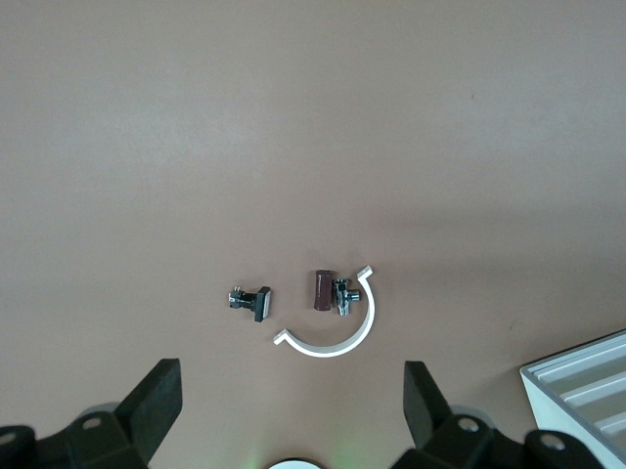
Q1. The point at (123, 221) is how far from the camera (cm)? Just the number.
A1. 59.3

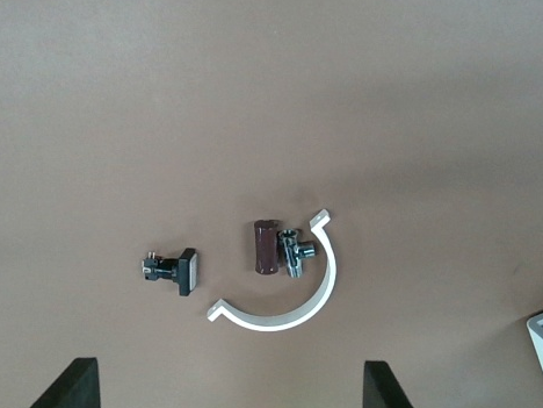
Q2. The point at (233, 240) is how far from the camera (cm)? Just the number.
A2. 54.9

